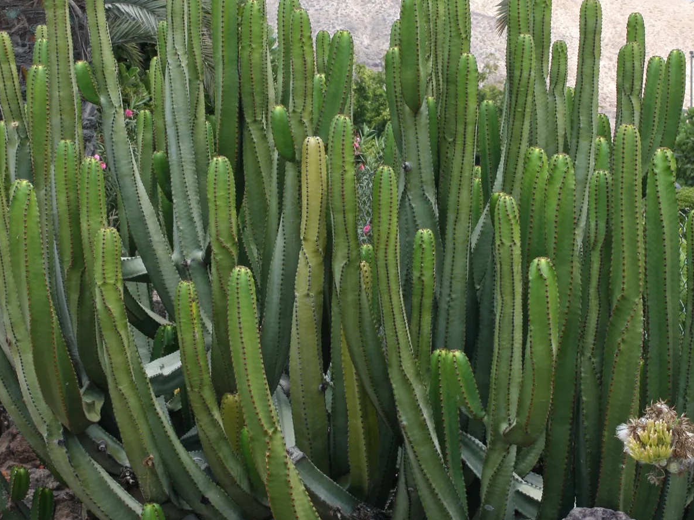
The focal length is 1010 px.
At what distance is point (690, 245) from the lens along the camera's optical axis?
9.58ft

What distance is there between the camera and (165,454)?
2971 millimetres

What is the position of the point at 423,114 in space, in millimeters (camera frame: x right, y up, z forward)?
(243, 462, 3200)

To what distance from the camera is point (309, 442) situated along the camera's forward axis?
9.89 feet

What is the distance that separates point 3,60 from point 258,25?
863 mm

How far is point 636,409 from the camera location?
2810 mm

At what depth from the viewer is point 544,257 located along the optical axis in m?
2.66

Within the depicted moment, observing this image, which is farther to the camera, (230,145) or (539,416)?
(230,145)

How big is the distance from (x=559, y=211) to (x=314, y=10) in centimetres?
5636

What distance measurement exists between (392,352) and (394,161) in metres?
0.96

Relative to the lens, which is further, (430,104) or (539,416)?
(430,104)

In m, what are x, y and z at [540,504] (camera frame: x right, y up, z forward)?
(0.57, -0.72, 2.92)

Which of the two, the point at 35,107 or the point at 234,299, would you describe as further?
the point at 35,107

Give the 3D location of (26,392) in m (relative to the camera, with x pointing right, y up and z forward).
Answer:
(-0.93, -0.38, 2.97)

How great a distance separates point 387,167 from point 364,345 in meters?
0.50

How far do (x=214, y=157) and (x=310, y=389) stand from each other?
80cm

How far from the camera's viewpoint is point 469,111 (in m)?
3.07

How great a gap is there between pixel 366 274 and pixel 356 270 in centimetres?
4

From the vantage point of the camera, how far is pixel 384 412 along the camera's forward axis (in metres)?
2.89

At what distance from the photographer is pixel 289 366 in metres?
3.07

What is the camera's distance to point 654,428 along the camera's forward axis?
1731mm
